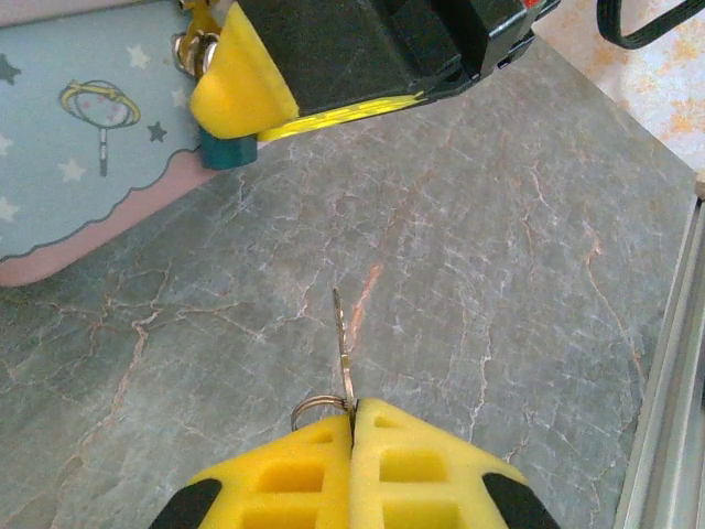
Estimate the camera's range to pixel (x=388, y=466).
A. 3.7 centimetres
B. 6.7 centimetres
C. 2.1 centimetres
B
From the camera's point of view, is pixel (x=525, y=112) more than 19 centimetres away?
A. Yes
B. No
A
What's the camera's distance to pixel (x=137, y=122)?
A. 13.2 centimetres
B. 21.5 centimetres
A
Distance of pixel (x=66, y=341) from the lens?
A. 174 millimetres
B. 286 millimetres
A
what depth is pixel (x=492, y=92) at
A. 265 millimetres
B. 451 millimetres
B
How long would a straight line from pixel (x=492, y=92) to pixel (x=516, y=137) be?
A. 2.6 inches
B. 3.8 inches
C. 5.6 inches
A
